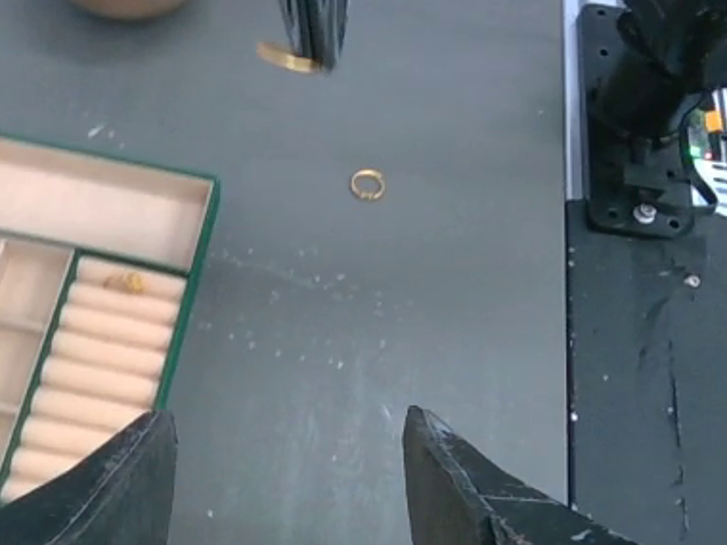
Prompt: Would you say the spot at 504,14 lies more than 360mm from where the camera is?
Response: Yes.

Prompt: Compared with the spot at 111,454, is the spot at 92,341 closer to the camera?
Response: No.

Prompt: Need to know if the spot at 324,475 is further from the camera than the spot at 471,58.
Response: No.

